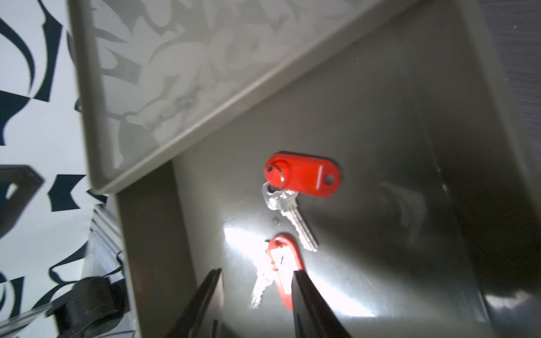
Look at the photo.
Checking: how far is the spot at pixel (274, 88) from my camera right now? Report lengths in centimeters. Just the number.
7.2
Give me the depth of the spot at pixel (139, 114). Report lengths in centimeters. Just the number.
11.9
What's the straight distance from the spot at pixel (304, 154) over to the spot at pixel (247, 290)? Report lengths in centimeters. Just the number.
10.8
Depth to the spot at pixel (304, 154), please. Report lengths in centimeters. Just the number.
12.5
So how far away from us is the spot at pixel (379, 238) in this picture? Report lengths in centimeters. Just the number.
10.7
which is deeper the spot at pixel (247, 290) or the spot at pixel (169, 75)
spot at pixel (247, 290)
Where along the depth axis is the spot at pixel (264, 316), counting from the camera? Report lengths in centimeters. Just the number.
14.3
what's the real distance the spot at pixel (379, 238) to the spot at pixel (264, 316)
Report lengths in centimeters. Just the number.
10.0
